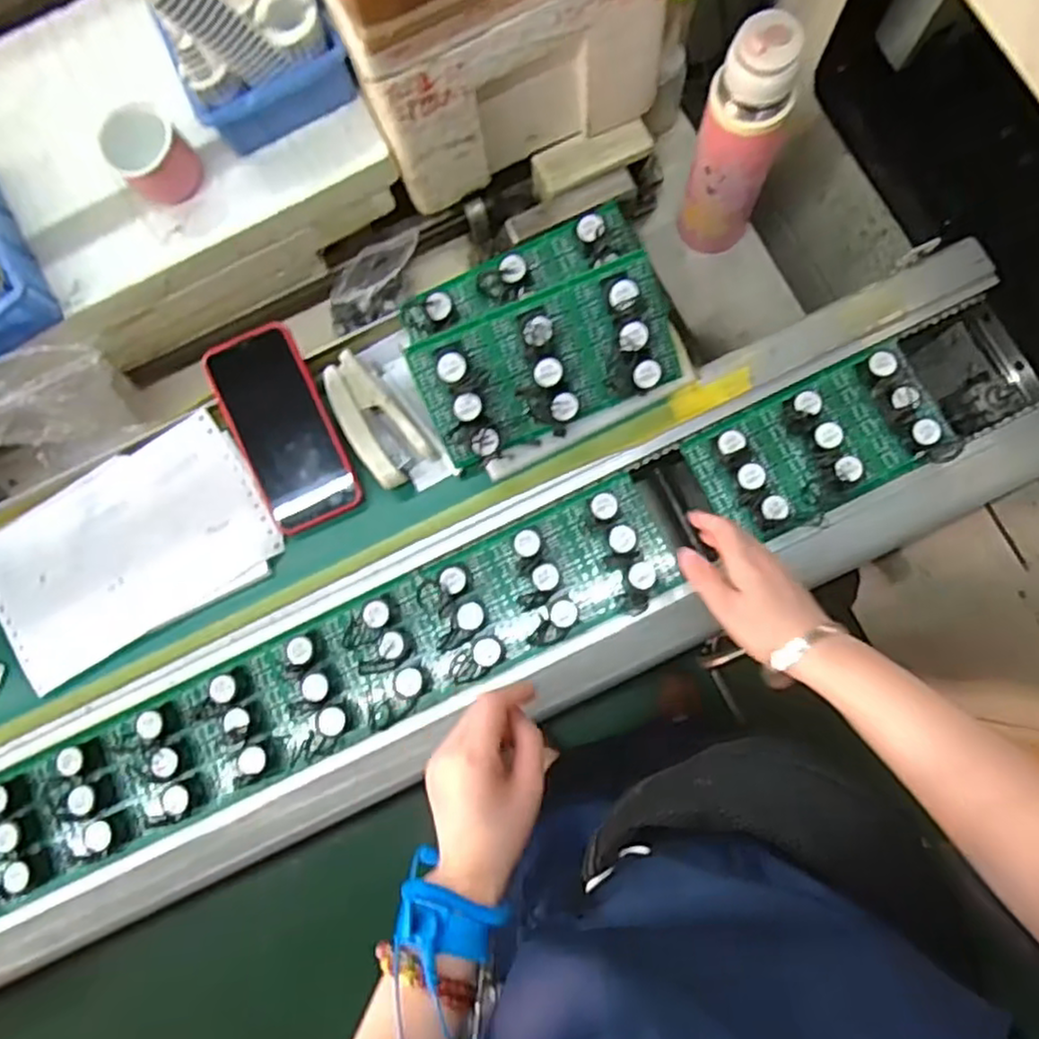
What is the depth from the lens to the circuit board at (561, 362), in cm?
55.1
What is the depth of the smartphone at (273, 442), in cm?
59.2
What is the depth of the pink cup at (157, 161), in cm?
59.7
